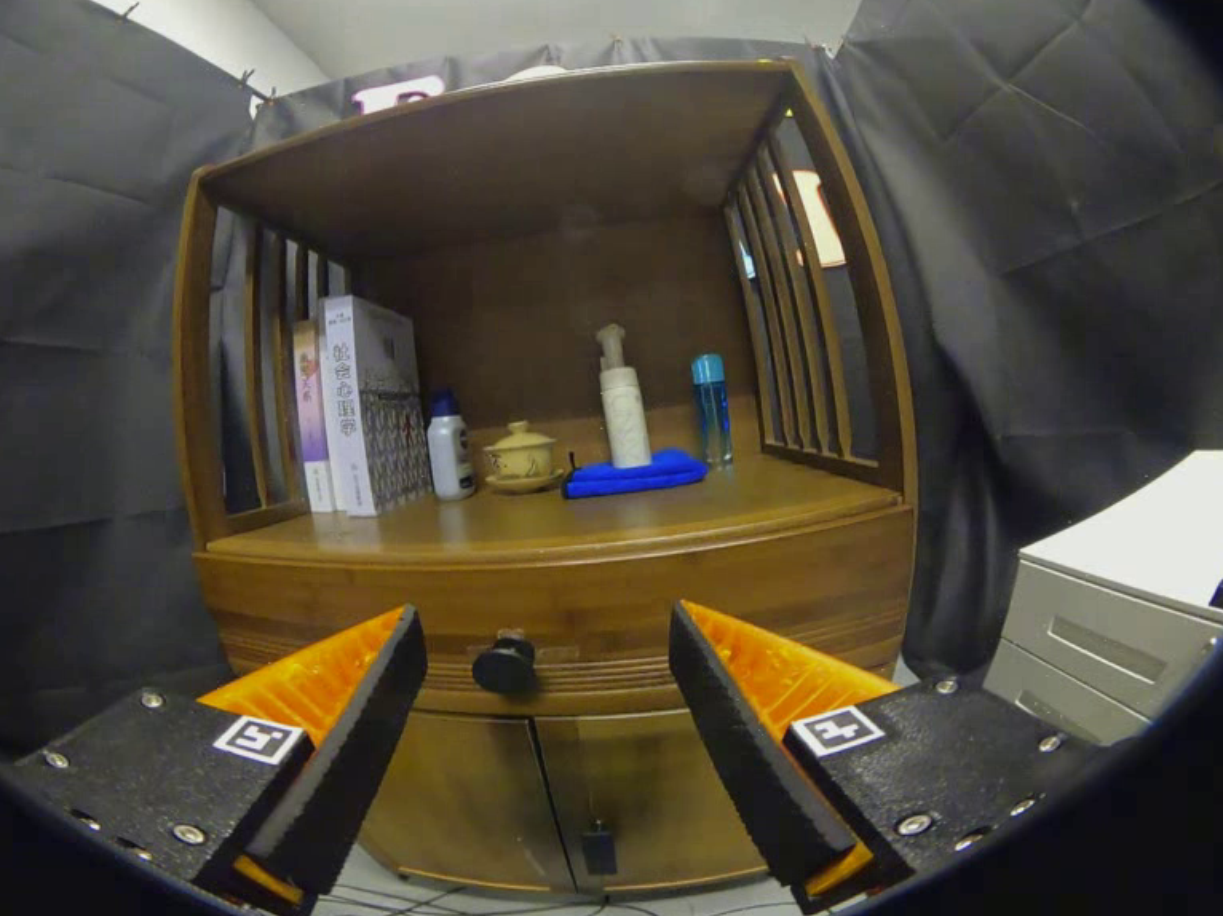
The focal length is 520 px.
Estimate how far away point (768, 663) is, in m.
0.102
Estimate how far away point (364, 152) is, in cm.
39.9
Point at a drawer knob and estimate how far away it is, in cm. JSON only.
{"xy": [505, 663], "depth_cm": 26.2}
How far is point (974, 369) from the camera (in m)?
0.760
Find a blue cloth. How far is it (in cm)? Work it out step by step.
Position in the image: (676, 468)
Edges: (569, 480), (704, 463)
Size in pixels = sqrt((704 - 569)^2 + (480 - 463)^2) = 136 px
Real size ≈ 13.1 cm
Distance = focal length * real size / size in pixels = 520 * 13.1 / 136 = 50.1 cm
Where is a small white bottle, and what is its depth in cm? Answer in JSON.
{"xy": [620, 380], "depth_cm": 57.0}
